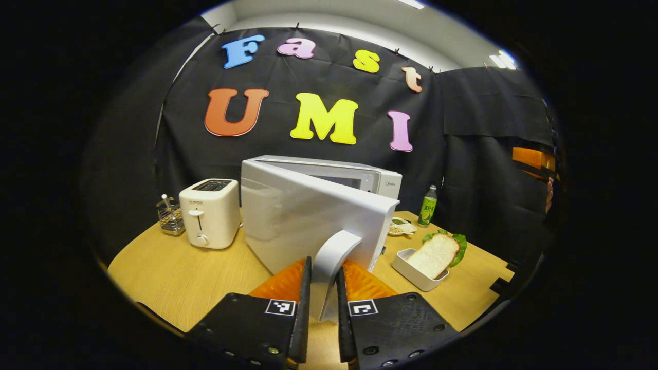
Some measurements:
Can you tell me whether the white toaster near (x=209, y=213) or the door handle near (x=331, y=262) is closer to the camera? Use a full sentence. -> In the depth comparison of the white toaster near (x=209, y=213) and the door handle near (x=331, y=262), the closer one is the door handle.
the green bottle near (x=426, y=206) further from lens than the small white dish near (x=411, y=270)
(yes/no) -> Yes.
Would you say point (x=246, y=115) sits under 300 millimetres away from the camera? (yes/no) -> No.
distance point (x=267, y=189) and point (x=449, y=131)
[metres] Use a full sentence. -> The 3D distance between point (x=267, y=189) and point (x=449, y=131) comes to 1.218 metres.
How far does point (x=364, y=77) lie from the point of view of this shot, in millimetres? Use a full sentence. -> The range from the camera to point (x=364, y=77) is 723 millimetres.
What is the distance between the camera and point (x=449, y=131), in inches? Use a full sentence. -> Seen from the camera, point (x=449, y=131) lies at a depth of 33.4 inches.
